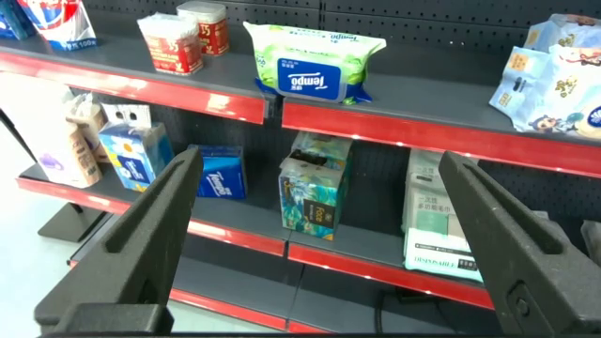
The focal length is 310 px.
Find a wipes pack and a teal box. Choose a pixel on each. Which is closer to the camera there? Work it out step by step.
Wipes pack: at (312, 61), depth ≈ 44.0 cm
Teal box: at (136, 145), depth ≈ 75.7 cm
Compare the depths: 44.0 < 75.7
Answer: wipes pack
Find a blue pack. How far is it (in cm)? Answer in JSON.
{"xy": [222, 184], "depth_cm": 83.0}
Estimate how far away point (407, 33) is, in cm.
64.7
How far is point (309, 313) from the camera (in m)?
0.982
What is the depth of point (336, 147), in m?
0.719
